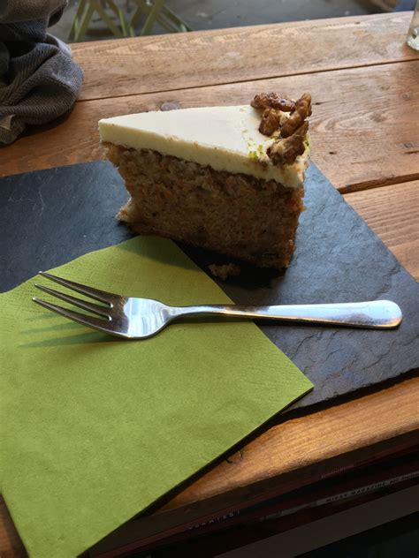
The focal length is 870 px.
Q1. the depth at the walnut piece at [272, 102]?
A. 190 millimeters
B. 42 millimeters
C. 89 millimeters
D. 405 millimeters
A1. D

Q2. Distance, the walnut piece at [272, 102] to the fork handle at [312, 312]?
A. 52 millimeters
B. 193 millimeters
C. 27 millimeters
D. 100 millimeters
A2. D

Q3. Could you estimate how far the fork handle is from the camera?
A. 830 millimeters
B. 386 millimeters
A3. B

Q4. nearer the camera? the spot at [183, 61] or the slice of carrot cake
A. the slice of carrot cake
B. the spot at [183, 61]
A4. A

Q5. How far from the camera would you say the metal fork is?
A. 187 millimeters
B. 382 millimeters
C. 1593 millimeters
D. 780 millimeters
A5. B

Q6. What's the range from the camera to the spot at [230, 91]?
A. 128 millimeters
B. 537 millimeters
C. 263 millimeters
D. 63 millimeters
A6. B

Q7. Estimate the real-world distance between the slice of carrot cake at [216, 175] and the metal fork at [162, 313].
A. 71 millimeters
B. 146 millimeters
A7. A

